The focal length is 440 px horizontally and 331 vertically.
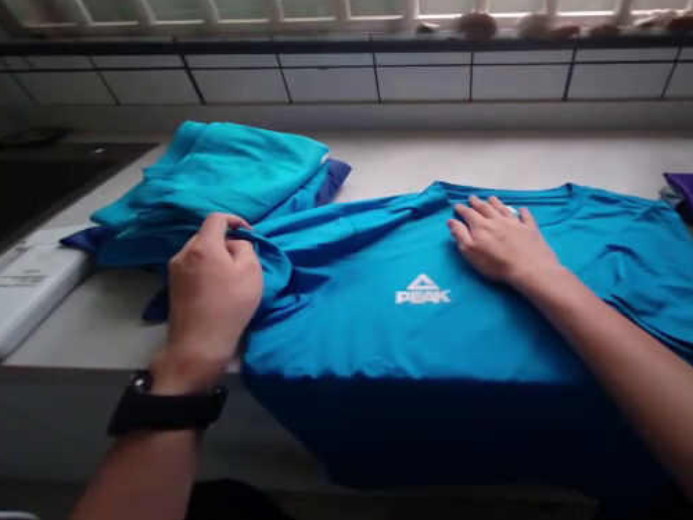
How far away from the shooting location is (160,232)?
16.89 inches

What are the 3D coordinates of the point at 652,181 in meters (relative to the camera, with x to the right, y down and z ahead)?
(0.390, -0.125, 0.485)

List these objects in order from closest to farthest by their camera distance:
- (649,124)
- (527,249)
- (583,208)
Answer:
(527,249) < (583,208) < (649,124)

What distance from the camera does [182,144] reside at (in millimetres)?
494

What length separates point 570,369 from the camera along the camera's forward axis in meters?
0.339

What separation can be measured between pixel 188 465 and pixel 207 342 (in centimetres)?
8.8

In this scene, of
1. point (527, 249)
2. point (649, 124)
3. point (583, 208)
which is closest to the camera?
point (527, 249)

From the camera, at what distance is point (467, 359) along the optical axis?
0.358 m

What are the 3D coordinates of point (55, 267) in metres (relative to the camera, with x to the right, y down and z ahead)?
(-0.272, 0.002, 0.487)

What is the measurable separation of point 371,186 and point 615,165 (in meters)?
0.341

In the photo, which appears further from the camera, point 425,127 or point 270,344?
point 425,127

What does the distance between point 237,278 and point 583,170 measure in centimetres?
46.5

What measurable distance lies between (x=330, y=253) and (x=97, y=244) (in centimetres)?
23.8

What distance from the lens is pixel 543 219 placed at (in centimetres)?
45.9

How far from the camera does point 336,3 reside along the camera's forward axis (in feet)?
1.781

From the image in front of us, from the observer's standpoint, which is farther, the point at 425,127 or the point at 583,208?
the point at 425,127

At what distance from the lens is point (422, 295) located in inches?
16.28

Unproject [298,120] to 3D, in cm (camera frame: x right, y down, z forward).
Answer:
(-8.3, -31.3, 72.2)

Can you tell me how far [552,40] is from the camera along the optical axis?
1.673 feet

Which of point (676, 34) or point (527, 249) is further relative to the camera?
point (676, 34)

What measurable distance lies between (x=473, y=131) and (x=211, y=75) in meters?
0.441

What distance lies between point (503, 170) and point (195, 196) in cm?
37.9

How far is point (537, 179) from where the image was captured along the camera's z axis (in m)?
0.524
